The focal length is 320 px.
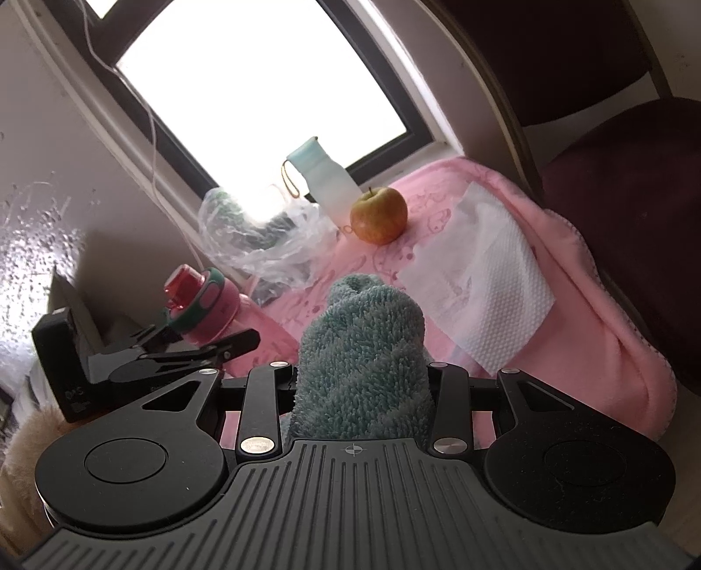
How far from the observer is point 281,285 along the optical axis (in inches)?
20.19

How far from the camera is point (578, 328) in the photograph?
21.6 centimetres

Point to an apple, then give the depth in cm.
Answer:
(379,215), 41.8 cm

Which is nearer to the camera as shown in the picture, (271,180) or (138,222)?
(271,180)

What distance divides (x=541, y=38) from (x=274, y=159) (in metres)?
0.557

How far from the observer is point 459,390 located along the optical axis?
79 mm

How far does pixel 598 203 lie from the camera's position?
276mm

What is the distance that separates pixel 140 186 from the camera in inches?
20.32

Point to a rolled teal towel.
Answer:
(364, 346)

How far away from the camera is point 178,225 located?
577 mm

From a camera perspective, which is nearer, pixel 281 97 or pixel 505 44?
pixel 505 44

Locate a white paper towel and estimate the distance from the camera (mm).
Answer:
[478, 272], 295 mm

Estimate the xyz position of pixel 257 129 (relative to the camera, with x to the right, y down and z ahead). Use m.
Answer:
(-0.204, -0.300, 0.607)

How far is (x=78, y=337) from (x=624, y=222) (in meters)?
0.965

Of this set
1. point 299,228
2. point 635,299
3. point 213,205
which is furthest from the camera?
point 299,228

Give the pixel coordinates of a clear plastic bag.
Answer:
(263, 236)

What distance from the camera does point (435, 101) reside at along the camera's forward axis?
47.0cm

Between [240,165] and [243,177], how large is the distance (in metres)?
0.029

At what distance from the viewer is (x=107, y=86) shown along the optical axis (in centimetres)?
46.1

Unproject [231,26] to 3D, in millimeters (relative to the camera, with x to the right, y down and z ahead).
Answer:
(-244, -482, 466)

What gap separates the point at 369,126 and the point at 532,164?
0.346 m
